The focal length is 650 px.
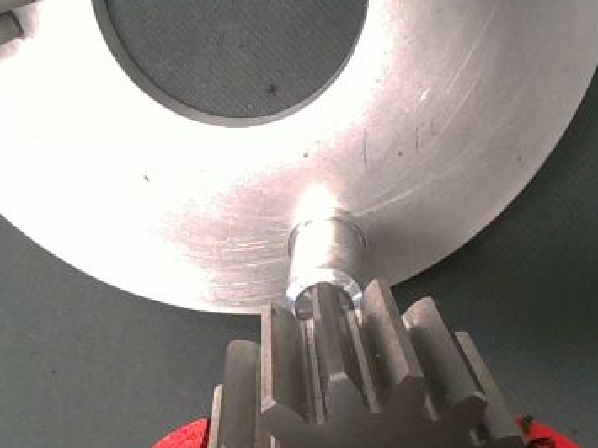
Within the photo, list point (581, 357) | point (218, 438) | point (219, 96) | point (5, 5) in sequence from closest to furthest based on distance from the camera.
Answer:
point (218, 438) → point (5, 5) → point (219, 96) → point (581, 357)

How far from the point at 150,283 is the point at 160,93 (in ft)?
0.138

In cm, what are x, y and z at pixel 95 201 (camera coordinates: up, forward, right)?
(0.5, 13.8, -4.3)

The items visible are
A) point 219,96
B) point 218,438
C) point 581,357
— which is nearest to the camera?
point 218,438

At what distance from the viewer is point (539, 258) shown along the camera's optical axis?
14.7 cm

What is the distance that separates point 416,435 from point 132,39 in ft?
0.312

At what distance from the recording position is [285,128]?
5.17 inches

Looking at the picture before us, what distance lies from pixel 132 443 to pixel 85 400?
18 mm

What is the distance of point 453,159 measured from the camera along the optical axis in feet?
0.430

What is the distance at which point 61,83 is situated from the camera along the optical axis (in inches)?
5.03

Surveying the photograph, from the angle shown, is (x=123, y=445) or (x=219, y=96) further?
(x=123, y=445)

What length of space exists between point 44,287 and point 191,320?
36 mm

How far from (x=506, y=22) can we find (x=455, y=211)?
0.124 ft

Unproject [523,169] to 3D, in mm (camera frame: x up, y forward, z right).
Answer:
(11, 131, 45)

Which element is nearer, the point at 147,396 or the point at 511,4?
the point at 511,4

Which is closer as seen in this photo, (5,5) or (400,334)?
(400,334)

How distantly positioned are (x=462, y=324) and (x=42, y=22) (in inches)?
4.40

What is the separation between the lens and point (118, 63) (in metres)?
0.127

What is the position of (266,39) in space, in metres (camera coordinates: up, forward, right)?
(0.036, 0.129, -0.006)

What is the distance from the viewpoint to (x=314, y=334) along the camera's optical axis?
0.085m

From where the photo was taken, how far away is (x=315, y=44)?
0.129 m

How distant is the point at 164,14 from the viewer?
128mm

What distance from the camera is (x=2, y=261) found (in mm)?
154
